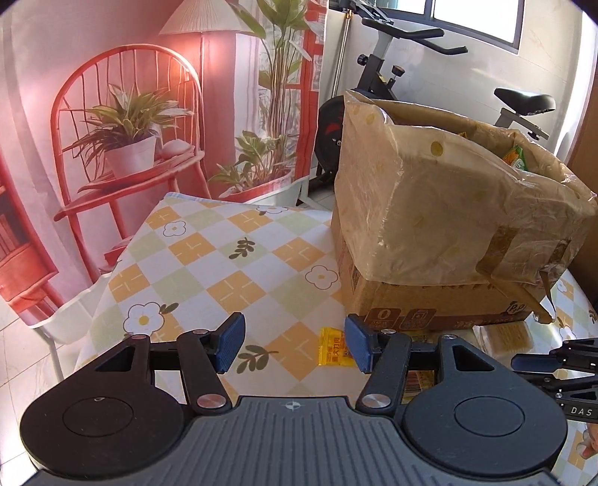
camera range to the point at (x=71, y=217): 0.543 metres.
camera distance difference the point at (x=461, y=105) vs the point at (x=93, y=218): 0.456 metres.
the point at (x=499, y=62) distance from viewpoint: 0.772 metres.
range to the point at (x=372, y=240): 0.227 metres.
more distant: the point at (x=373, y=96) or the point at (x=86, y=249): The point at (x=373, y=96).
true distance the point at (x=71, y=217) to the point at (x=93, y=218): 0.066 metres.
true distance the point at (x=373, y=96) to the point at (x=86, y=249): 1.193 metres.
